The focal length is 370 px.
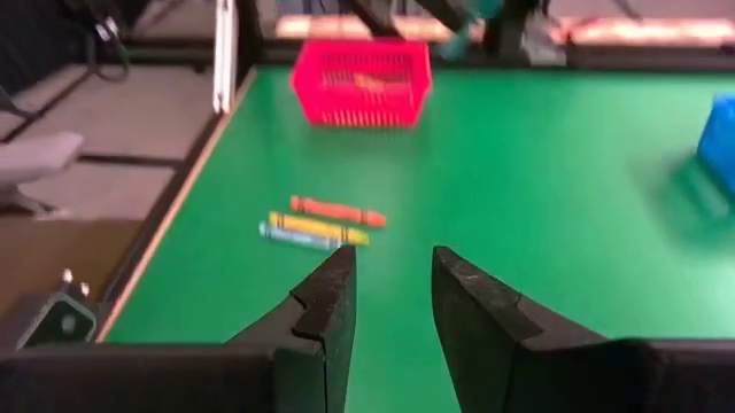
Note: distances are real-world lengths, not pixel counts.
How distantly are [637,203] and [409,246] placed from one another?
226mm

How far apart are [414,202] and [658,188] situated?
24.3 cm

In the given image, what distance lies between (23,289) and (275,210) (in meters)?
0.212

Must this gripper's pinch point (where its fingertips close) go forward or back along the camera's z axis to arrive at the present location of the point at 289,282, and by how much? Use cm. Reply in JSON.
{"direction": "forward", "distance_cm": 19.3}

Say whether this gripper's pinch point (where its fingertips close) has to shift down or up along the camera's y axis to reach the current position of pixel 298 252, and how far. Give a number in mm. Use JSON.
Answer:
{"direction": "down", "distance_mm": 24}

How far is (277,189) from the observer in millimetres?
376

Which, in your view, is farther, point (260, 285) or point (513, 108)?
point (513, 108)

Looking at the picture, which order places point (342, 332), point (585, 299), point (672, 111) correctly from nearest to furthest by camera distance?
point (342, 332) < point (585, 299) < point (672, 111)

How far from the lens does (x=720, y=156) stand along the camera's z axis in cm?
36.4

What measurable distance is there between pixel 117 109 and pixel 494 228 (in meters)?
0.499

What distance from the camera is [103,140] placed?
1.493 feet

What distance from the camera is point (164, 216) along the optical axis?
355mm

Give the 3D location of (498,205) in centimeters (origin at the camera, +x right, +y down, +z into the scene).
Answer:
(12.8, 0.3, 35.4)

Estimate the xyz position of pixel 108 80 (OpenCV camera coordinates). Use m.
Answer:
(-0.378, -0.181, 0.548)

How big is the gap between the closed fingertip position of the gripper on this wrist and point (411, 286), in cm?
19.6

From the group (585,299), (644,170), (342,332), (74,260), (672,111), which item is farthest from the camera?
(672,111)

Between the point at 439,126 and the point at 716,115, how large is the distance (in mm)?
271

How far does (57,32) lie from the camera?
53.8 centimetres

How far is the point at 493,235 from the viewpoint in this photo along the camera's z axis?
0.331 meters

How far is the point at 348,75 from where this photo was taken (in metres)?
0.495

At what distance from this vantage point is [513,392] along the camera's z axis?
0.062 meters

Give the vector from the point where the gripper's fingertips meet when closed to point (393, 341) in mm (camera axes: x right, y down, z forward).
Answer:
(10, 80, 158)

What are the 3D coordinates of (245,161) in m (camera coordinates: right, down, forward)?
(-0.130, -0.046, 0.408)

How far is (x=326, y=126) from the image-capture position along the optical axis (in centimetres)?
44.8

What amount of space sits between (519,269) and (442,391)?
0.397 feet

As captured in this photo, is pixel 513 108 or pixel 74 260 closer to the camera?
pixel 74 260

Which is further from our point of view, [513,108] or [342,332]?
[513,108]
